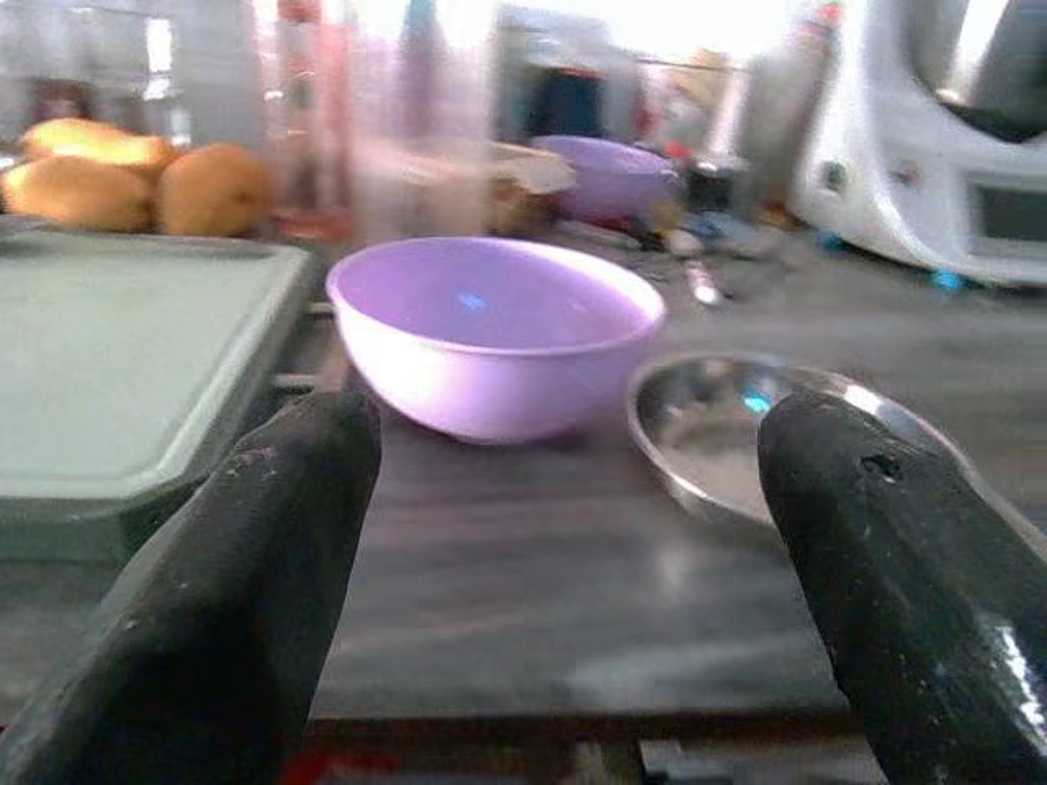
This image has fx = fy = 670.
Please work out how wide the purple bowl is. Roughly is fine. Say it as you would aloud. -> One hundred sixteen millimetres
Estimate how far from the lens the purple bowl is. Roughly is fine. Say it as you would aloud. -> Three hundred twenty-three millimetres
